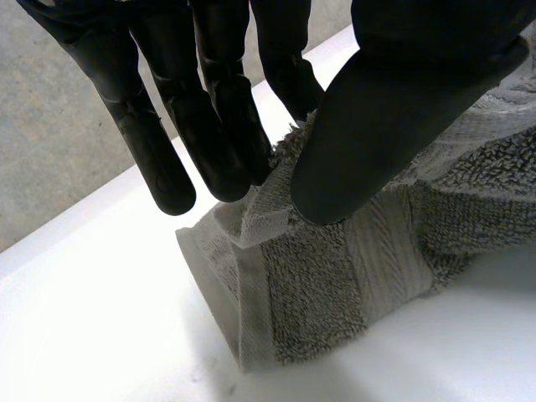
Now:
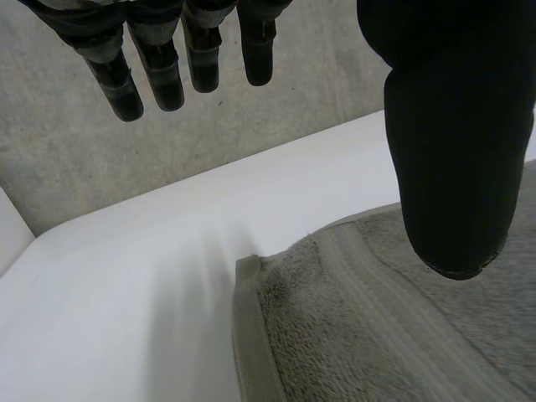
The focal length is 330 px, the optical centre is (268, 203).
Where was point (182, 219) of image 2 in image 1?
[89, 226]
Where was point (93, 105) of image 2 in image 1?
out of view
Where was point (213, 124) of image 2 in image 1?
[100, 142]
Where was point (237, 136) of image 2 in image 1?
[124, 147]
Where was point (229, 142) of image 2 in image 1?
[119, 154]
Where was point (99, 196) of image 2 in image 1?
[15, 230]
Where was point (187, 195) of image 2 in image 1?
[91, 207]
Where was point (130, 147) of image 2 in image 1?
[30, 181]
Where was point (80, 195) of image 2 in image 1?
out of view
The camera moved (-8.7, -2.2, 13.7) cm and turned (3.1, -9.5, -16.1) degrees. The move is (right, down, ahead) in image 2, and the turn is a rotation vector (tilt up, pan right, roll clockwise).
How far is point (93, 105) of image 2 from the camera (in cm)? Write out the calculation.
Same point in image 1: out of view, so can't triangulate
Depth by eye ≈ 49.9 cm
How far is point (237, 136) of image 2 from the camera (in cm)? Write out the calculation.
Same point in image 1: (124, 147)
Lens distortion: small
Corrected for the turn = (124, 147) rotated by (-3.1, 9.5, 16.1) degrees = (203, 139)
Disparity in x = 203 - 237 = -34 px
Pixels from centre = 203 - 268 = -65 px
Depth = (focal length * move right - pixels from centre * move ahead) / disparity = (330 * (-8.7) - (-65) * 13.7) / (-34) = (-2871 - (-890.5)) / (-34) = -1980.5 / (-34) = 58.2 cm
